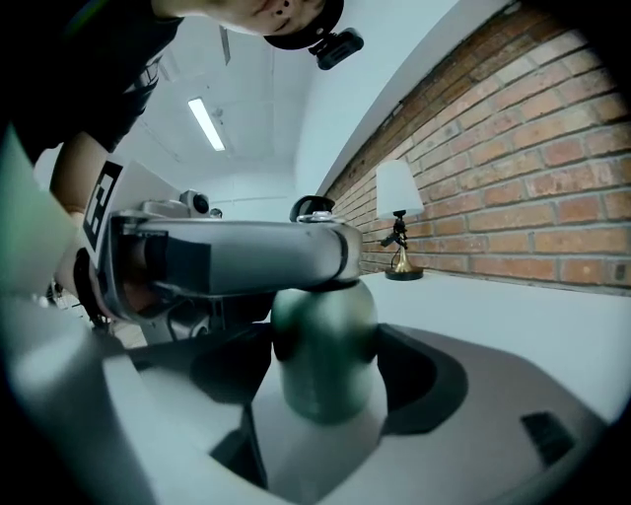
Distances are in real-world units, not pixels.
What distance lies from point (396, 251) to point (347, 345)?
27.15 inches

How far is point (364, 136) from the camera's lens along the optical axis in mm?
665

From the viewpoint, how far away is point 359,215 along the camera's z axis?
0.988 m

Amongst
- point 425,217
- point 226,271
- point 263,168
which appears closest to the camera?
point 226,271

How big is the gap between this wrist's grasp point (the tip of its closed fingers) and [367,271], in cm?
89.9

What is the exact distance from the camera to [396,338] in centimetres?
6.3

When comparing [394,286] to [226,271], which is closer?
[226,271]

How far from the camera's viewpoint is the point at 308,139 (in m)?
1.645

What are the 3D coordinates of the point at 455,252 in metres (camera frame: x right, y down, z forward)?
(0.425, 0.000, 0.382)

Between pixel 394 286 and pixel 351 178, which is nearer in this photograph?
pixel 394 286

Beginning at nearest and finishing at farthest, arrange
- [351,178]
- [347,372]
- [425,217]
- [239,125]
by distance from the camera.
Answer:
[347,372]
[425,217]
[351,178]
[239,125]

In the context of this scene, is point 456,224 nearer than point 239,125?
Yes

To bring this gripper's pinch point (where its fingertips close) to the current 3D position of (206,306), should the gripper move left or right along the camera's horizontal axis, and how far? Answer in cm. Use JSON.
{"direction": "left", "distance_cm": 9.1}

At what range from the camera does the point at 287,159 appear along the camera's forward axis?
3513 mm

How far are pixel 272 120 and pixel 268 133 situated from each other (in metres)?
0.384

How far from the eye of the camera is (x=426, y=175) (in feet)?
1.462

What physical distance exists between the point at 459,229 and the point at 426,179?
0.734 feet

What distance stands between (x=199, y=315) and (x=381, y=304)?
12.34 inches

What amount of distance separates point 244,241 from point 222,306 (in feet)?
0.365

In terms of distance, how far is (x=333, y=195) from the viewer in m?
1.435

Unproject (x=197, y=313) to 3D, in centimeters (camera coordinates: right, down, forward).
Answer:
(-9.3, 4.6, 8.7)

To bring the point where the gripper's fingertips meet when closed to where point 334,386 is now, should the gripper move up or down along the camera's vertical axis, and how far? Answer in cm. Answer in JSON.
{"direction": "down", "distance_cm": 2.0}

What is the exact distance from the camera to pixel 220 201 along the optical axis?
3028 mm

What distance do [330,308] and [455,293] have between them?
1.216 feet

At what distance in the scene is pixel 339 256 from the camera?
0.069m

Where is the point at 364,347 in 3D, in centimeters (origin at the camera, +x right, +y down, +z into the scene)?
(2.3, 5.1, 7.0)

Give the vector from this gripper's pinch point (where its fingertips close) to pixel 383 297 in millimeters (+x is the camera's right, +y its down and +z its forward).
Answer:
(154, 57, 231)
